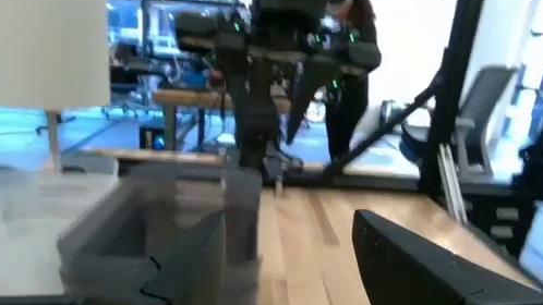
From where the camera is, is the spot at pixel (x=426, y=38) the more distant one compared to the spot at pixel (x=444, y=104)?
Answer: Yes.
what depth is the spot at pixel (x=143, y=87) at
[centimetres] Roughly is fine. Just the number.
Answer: 359
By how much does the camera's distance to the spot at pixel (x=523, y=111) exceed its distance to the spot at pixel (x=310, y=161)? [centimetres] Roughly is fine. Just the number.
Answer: 322
